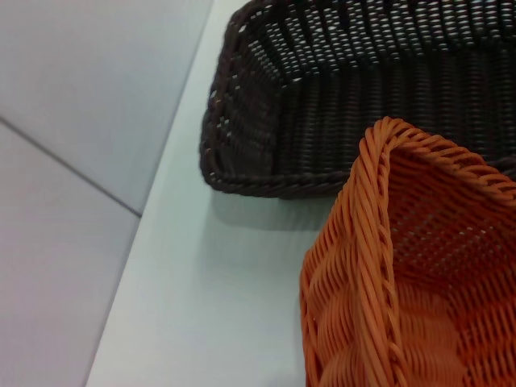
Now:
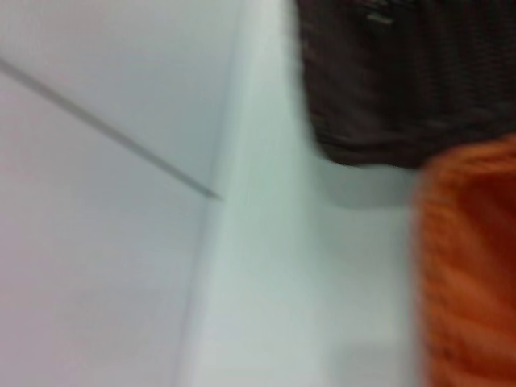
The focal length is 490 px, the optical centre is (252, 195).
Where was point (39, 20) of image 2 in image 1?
[35, 81]
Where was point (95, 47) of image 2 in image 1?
[79, 102]
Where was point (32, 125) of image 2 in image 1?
[25, 163]
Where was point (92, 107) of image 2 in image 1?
[73, 150]
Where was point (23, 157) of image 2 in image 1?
[17, 188]
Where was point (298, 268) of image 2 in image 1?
[233, 285]
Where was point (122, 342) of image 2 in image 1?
[86, 344]
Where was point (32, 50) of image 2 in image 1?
[29, 104]
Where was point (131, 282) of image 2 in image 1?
[96, 294]
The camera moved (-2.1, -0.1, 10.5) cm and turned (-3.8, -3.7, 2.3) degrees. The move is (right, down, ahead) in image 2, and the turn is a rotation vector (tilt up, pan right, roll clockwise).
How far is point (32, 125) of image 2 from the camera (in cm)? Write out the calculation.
Match in image 1: (25, 163)
Lens distortion: small
Corrected for the turn = (25, 163) rotated by (3.8, 3.7, -2.3) degrees = (59, 140)
Shift in x = 59 − 32 = 27 px
Pixels from centre = 59 − 252 = -193 px
Depth = (focal length × move right − pixels from centre × move ahead) / shift = (490 × (-2.1) − (-193) × 10.5) / 27 = (-1029 − (-2026.5)) / 27 = 997.5 / 27 = 36.9 cm
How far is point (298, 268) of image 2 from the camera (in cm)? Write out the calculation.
Match in image 1: (233, 285)
Lens distortion: small
Corrected for the turn = (233, 285) rotated by (3.8, 3.7, -2.3) degrees = (268, 252)
Shift in x = 268 − 298 = -30 px
Pixels from centre = 268 − 252 = 16 px
Depth = (focal length × move right − pixels from centre × move ahead) / shift = (490 × (-2.1) − 16 × 10.5) / (-30) = (-1029 − 168) / (-30) = -1197 / (-30) = 39.9 cm
